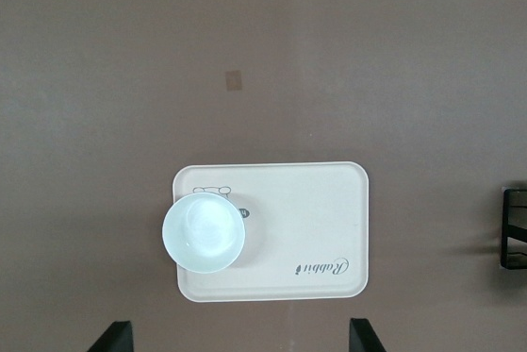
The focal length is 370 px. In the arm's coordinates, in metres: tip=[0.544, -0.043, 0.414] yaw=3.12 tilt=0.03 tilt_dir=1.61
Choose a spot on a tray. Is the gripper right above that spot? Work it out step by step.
Tray: at (304, 211)
Where the gripper would land: (259, 196)
Gap right in the picture ≈ 0.071 m
Gap up in the picture ≈ -0.025 m
Picture right, in the arm's axes = (cos(yaw), sin(yaw)) = (cos(3.12), sin(3.12)) = (-1.000, 0.022)
Picture up, in the arm's axes = (-sin(yaw), cos(yaw)) = (-0.022, -1.000)
Move = gap right × picture right + gap up × picture up = 0.071 × (-1.000, 0.022) + (-0.025) × (-0.022, -1.000) = (-0.070, 0.027) m
Target = tip + move = (0.544, -0.043) + (-0.070, 0.027) = (0.474, -0.016) m
Distance to move = √((-0.070)² + 0.027²) = 0.075 m
Lined up (within 0.02 m)? 0.075 ≥ 0.02, so no
